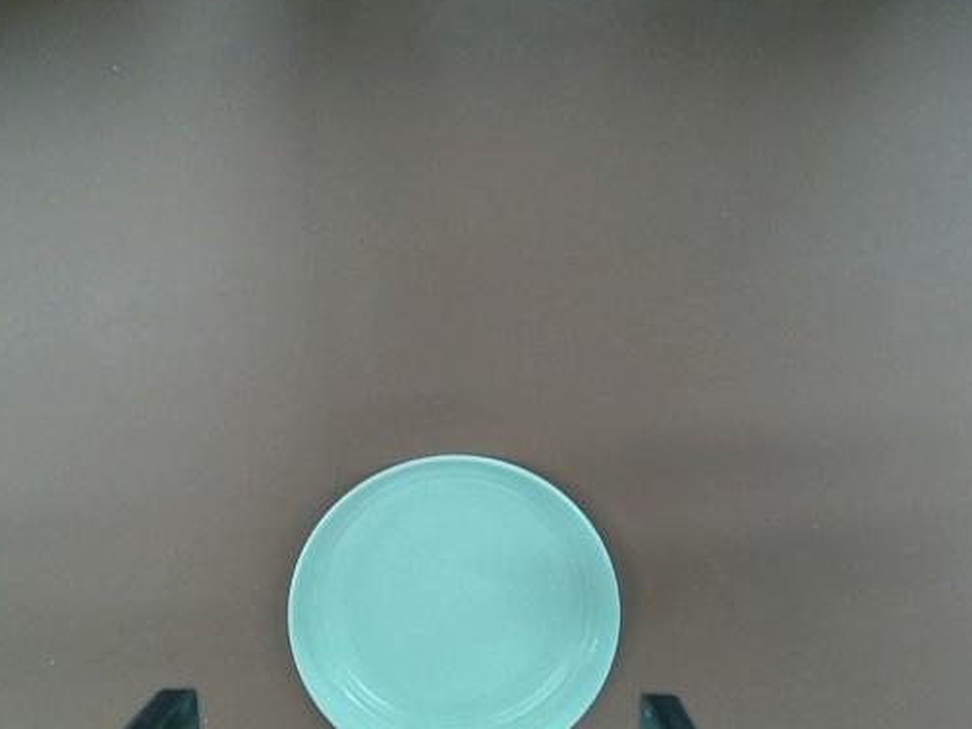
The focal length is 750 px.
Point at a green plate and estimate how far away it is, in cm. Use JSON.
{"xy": [457, 613], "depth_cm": 47.0}
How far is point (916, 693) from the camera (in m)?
0.482
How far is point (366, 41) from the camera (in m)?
0.434
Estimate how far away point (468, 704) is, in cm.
47.6
